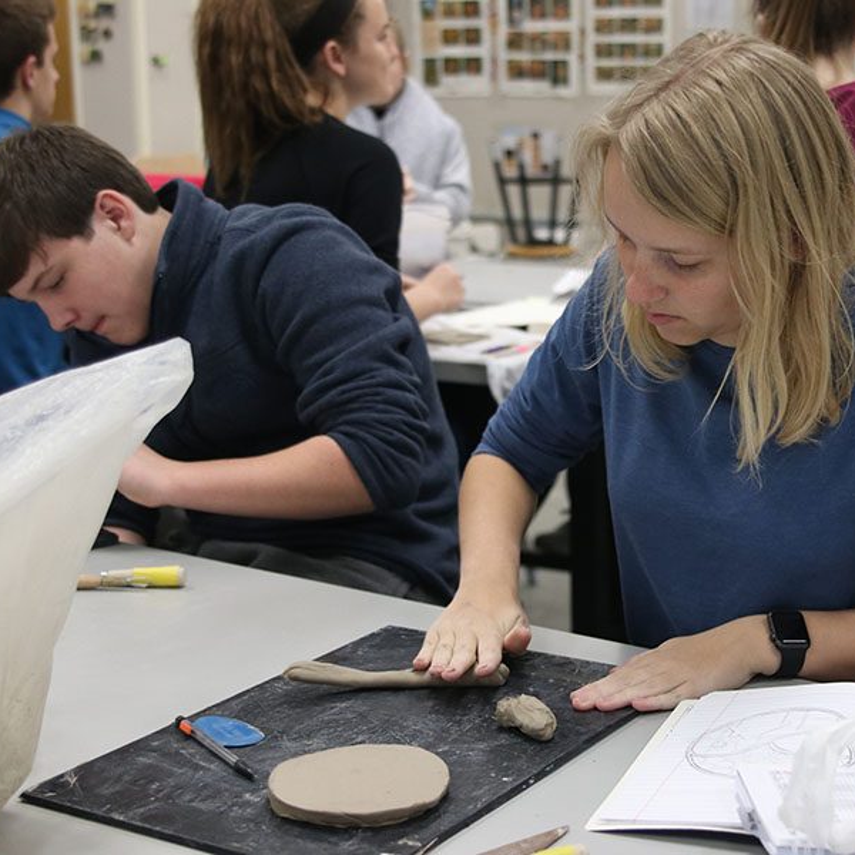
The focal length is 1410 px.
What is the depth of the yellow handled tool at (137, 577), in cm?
152.2
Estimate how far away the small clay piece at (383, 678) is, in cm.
123.1
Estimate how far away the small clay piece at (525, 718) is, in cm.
115.2
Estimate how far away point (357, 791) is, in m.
1.03
